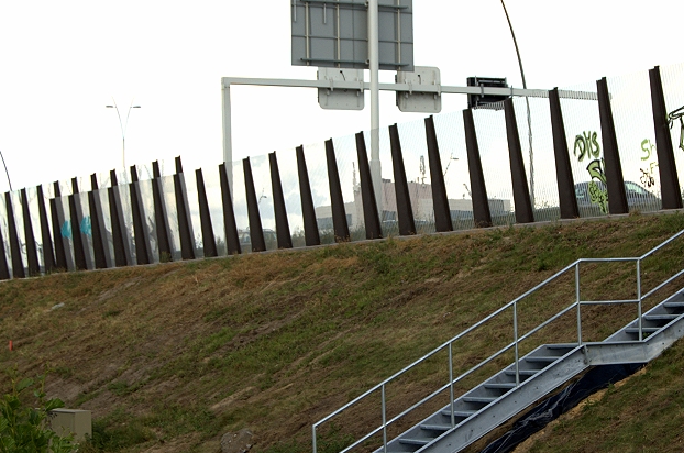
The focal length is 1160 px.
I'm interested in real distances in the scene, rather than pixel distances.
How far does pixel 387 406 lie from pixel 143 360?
420 inches

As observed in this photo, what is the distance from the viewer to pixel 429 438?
45.6 feet

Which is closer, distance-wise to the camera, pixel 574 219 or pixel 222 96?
pixel 574 219

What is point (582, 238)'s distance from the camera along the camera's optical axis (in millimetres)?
20392

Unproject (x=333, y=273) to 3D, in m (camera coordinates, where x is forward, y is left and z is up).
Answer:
(25.96, 0.18, -1.04)

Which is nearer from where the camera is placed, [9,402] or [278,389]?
[9,402]

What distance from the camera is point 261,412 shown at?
18.7 metres

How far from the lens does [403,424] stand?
50.7 feet

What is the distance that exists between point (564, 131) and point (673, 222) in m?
5.43

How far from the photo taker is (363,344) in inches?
779

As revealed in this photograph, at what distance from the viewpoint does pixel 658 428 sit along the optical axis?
12.3 meters

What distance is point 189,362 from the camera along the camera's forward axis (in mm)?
23802

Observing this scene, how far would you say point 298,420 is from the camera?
17489mm

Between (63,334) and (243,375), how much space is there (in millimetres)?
12845

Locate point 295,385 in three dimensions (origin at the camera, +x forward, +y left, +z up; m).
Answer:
(19.54, 0.78, -2.66)

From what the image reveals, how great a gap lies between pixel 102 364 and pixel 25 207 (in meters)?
33.5

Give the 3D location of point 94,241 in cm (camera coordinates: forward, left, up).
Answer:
(5115, 1070, -65)

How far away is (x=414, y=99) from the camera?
36706 mm

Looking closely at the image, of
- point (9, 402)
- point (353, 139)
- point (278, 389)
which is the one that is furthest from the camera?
point (353, 139)

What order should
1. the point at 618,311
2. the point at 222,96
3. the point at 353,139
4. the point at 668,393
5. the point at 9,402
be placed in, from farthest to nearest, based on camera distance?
the point at 222,96 → the point at 353,139 → the point at 618,311 → the point at 668,393 → the point at 9,402

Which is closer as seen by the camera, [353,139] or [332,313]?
[332,313]

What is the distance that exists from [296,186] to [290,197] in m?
0.40

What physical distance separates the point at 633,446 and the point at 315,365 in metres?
8.60
